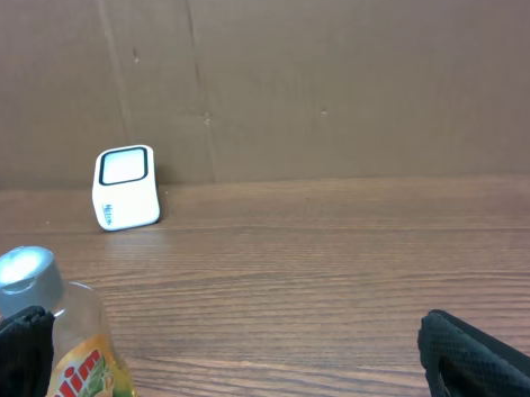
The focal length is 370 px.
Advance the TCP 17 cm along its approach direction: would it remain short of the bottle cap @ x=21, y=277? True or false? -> False.
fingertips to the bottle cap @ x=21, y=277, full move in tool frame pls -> 11.2 cm to the left; 4.2 cm down; 7.4 cm forward.
